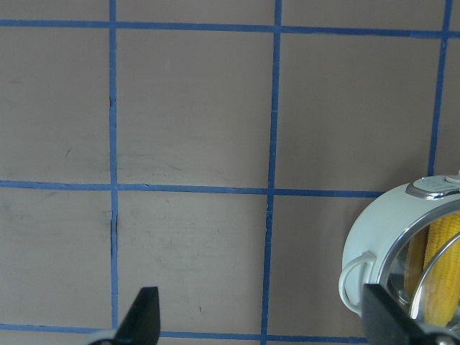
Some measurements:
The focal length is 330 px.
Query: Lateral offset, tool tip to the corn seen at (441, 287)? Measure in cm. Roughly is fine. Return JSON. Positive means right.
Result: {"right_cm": 26}
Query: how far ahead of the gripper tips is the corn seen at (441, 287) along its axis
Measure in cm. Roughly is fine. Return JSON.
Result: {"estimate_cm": 26}
